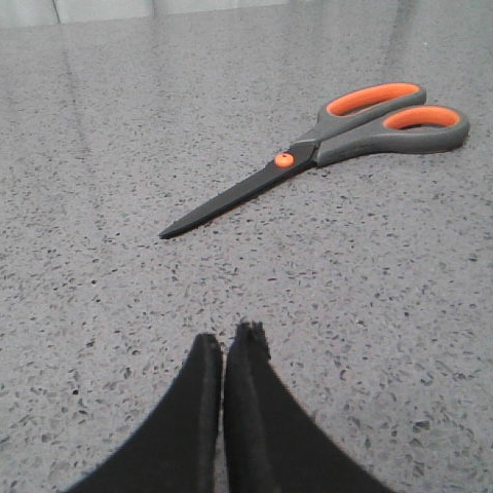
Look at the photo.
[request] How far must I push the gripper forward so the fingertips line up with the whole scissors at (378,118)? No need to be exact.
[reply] 19 centimeters or so.
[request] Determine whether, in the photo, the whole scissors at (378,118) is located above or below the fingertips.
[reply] In the photo, the whole scissors at (378,118) is above the fingertips.
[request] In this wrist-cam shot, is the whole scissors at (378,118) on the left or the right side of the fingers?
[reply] From what I can see, right.
